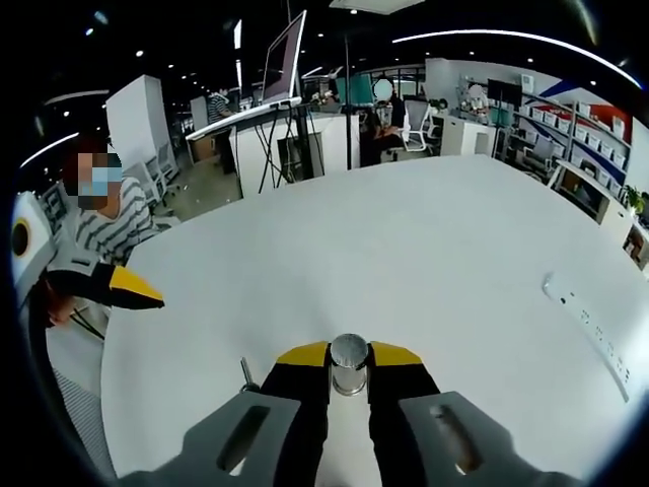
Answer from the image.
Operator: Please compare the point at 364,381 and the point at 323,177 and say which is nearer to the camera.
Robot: The point at 364,381
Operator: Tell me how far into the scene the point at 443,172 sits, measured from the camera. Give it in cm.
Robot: About 46 centimeters
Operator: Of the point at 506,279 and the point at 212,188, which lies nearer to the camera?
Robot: The point at 506,279
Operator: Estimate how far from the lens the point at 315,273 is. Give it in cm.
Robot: About 23 centimeters
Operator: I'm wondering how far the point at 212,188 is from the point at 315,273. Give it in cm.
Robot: About 305 centimeters
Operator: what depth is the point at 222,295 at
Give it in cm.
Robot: About 20 centimeters
